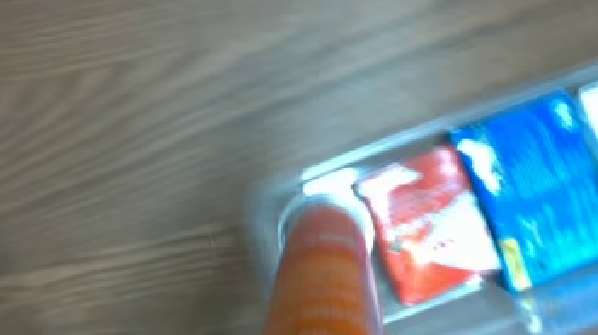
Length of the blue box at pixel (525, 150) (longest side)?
Maybe 11.3 centimetres.
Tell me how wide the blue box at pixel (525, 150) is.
Around 7.8 centimetres across.
